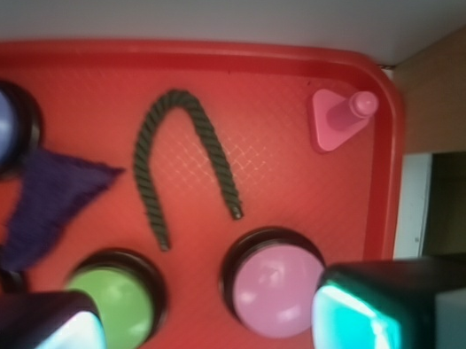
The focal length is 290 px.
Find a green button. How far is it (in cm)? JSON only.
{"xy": [121, 297], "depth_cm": 21.4}
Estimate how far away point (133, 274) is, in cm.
21.7
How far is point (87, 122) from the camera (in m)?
0.24
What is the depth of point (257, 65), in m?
0.23
